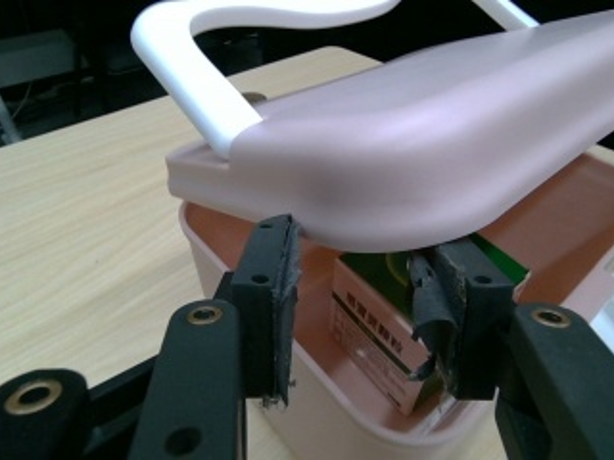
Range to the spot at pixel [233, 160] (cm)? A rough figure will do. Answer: The spot at pixel [233, 160] has a depth from the camera of 15 centimeters.
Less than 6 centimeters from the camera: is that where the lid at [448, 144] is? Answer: no
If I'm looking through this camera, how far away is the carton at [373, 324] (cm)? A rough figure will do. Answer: Seen from the camera, the carton at [373, 324] lies at a depth of 24 centimeters.
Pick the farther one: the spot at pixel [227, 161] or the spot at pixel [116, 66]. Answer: Between the spot at pixel [227, 161] and the spot at pixel [116, 66], the object deeper in the scene is the spot at pixel [116, 66].
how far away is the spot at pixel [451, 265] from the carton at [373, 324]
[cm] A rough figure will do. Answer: Going straight from the carton at [373, 324] to the spot at pixel [451, 265] covers 16 centimeters.
